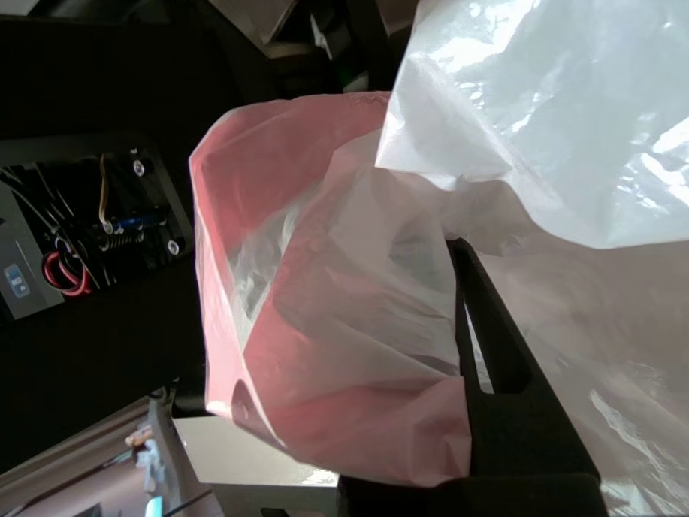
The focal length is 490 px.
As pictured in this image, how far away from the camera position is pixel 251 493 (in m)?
0.326

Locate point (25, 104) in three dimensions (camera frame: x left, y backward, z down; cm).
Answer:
(11.8, -19.2, -5.7)

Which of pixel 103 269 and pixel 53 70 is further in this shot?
pixel 103 269

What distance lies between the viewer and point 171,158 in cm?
23.3

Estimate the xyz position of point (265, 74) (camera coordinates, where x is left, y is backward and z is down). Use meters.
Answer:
(0.045, -0.285, -0.106)

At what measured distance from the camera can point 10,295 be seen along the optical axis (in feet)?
1.195

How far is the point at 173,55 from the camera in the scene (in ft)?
0.794

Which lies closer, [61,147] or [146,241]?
[61,147]

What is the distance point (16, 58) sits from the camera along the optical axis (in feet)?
0.634

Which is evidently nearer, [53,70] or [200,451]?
[53,70]

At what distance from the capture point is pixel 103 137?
0.216m

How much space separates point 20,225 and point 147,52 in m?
0.164

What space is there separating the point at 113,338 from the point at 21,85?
0.100 metres

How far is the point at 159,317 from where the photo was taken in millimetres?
210

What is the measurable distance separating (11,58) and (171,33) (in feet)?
0.243

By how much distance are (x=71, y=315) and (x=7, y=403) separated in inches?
1.32

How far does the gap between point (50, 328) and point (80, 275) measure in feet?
0.477

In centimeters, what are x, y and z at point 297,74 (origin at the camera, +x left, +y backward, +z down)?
(3.0, -32.5, -12.2)

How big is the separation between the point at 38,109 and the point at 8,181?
0.146 m

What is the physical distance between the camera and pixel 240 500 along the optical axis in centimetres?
33.7

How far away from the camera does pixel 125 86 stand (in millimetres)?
222
